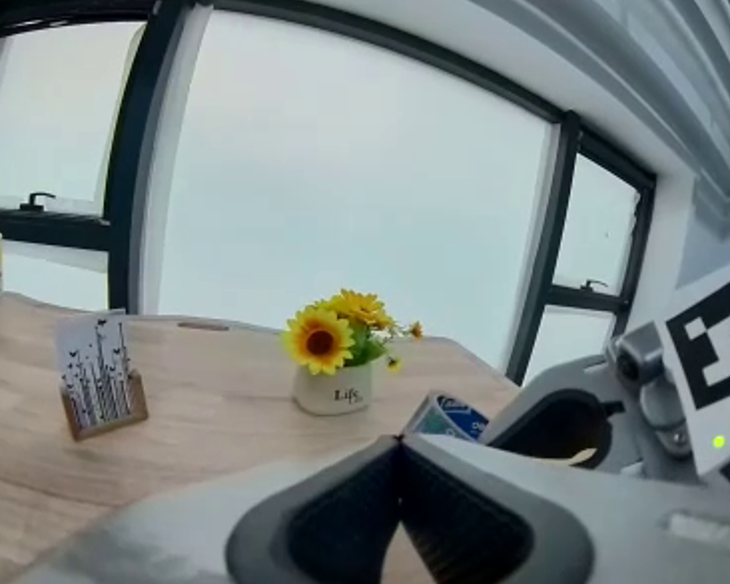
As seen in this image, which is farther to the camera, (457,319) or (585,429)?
(457,319)

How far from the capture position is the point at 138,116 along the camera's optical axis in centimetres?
71.2

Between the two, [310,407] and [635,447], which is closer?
[635,447]

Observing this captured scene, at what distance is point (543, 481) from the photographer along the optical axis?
2.51 inches

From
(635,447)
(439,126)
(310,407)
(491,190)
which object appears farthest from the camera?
(491,190)

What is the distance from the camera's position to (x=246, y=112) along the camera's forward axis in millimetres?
872

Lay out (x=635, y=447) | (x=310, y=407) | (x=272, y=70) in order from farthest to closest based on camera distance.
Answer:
(x=272, y=70) > (x=310, y=407) > (x=635, y=447)

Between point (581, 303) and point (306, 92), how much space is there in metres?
1.642

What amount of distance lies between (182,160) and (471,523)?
1132 millimetres

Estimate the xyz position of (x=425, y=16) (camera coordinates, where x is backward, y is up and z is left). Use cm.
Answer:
(-75.9, 90.8, -18.7)

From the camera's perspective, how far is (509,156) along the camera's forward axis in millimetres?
1137

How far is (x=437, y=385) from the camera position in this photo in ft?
1.901

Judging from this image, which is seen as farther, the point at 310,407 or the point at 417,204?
the point at 417,204

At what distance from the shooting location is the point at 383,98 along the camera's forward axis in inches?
37.83

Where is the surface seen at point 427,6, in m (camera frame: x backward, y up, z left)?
(-0.708, 0.897, -0.183)

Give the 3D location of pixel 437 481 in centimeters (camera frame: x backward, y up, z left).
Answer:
(-8.3, -5.8, -2.2)

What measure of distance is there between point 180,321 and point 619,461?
0.791 m

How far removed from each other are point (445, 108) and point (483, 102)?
0.190 metres

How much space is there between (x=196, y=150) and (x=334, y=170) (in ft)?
1.534

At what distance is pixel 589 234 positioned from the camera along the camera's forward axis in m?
1.314

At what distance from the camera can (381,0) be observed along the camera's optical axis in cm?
72.2

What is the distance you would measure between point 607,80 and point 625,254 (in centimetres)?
106.1

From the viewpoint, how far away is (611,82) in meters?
0.829
